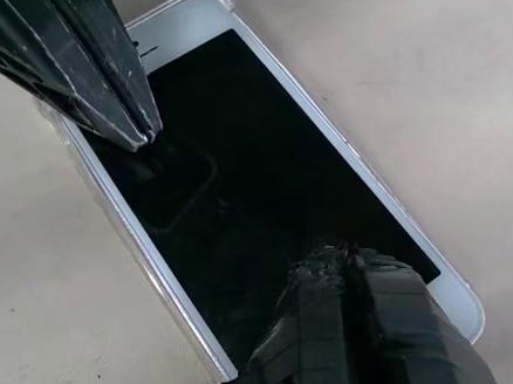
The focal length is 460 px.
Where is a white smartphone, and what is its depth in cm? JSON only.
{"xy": [303, 190], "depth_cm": 12.0}
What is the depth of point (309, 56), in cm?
13.6
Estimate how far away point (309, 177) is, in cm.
12.2
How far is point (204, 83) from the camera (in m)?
0.131
